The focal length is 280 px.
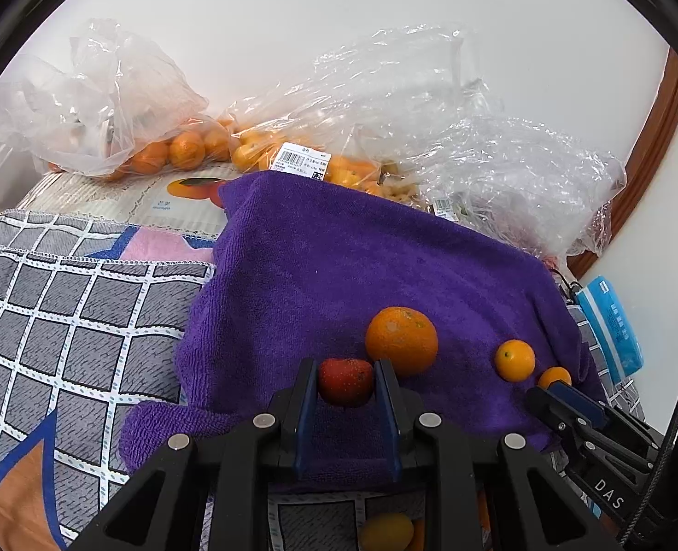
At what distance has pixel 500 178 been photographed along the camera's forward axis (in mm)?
257

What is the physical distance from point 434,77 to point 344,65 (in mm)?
96

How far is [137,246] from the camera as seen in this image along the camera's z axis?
0.161 metres

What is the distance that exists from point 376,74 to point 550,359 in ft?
1.097

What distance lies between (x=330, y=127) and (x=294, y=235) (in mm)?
138

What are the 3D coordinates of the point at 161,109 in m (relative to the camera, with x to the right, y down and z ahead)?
(-0.143, -0.137, 0.166)

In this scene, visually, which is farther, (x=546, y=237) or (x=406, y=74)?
(x=546, y=237)

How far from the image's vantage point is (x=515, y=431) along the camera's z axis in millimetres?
148

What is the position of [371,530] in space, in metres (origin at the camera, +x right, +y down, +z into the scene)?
(0.013, 0.107, 0.083)

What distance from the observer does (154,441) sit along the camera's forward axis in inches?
2.53

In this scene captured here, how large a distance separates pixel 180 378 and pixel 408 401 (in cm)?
8.4

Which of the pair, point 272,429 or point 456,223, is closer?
point 272,429

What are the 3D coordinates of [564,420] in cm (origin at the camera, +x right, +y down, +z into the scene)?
(13.1, 8.1, 10.8)

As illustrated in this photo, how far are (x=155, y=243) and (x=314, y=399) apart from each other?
0.514 ft

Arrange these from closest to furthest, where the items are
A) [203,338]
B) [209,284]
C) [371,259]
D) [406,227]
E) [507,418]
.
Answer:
[203,338]
[209,284]
[507,418]
[371,259]
[406,227]

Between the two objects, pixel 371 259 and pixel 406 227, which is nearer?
pixel 371 259

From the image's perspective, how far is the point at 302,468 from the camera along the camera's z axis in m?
0.065

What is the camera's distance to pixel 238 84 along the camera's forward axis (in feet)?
0.901

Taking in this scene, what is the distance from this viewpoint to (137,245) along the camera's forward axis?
0.162 metres

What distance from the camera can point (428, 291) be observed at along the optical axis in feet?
0.726

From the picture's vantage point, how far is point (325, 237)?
0.711 ft

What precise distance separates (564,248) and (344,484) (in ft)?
1.607

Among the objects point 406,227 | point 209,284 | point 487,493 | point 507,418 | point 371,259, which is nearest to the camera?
point 487,493
